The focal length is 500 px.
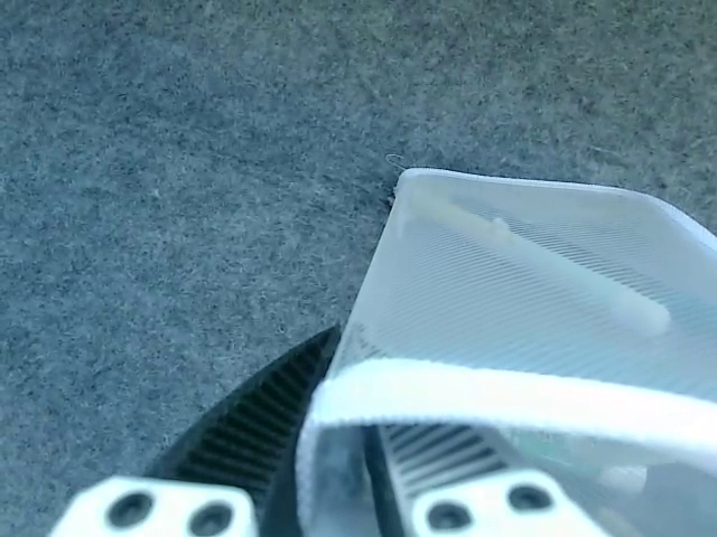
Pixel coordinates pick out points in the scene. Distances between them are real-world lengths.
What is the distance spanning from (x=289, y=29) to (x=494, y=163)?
13.8 centimetres

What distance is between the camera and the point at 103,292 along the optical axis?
0.27 metres

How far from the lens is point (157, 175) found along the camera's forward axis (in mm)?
280

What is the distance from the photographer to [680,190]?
270 mm

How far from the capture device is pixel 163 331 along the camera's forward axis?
270 millimetres

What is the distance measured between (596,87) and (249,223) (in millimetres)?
203

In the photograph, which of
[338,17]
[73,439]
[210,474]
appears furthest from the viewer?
[338,17]

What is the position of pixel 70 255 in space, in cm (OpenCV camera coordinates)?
(-15.7, -0.7, 27.6)

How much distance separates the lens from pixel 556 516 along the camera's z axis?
0.232 ft

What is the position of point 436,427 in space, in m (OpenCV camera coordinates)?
(0.015, 0.030, 0.096)

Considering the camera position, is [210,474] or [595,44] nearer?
[210,474]

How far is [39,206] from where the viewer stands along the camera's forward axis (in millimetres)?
280

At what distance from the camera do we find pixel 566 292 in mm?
240

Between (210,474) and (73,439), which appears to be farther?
(73,439)

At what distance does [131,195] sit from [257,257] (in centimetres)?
7.8

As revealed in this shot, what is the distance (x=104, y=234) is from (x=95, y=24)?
4.88 inches

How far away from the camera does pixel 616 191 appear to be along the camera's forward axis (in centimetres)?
27.0

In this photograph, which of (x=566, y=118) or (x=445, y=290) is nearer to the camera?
(x=445, y=290)

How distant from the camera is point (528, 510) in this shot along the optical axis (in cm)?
7.4

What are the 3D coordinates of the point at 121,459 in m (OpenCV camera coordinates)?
(-0.123, 0.099, 0.262)

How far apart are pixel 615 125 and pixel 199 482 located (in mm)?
278

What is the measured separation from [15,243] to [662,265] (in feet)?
1.11

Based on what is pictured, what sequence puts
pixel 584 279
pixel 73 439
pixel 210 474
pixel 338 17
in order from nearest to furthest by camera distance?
pixel 210 474, pixel 584 279, pixel 73 439, pixel 338 17
